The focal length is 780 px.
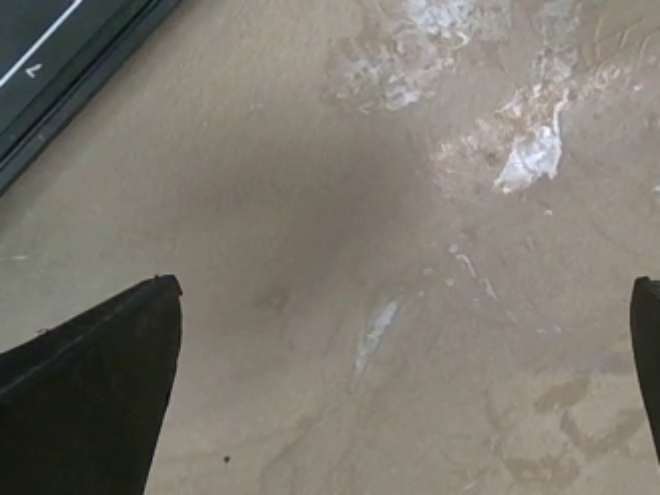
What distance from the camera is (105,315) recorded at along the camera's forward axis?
0.418 feet

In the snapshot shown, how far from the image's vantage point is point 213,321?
0.23 meters

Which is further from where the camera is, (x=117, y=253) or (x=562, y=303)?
(x=562, y=303)

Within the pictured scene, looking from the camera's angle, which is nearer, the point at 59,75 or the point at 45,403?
the point at 45,403

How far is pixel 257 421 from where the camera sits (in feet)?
0.77

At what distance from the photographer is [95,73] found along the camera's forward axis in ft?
0.60

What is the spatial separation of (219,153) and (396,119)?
0.05 meters

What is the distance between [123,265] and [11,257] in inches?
1.07

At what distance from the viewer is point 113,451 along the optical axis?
0.13 meters

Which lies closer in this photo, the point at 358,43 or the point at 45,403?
the point at 45,403

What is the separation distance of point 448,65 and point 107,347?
0.13m

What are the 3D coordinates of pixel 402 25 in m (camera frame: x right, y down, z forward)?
(0.020, -0.061, 0.210)

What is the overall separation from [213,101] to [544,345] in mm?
123

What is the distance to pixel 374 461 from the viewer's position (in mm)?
243

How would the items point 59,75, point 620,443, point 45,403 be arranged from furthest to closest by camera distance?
point 620,443
point 59,75
point 45,403

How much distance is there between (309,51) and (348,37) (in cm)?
1.1

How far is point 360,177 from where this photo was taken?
0.22 meters

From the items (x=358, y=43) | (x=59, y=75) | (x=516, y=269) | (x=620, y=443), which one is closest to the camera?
(x=59, y=75)

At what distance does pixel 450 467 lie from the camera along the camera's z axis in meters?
0.25

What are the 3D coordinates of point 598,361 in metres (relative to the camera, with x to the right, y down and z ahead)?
(0.086, 0.037, 0.244)

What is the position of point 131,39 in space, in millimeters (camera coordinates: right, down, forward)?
(-45, -48, 183)

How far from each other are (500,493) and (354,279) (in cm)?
8.7

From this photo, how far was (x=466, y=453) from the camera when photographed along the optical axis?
0.807 ft
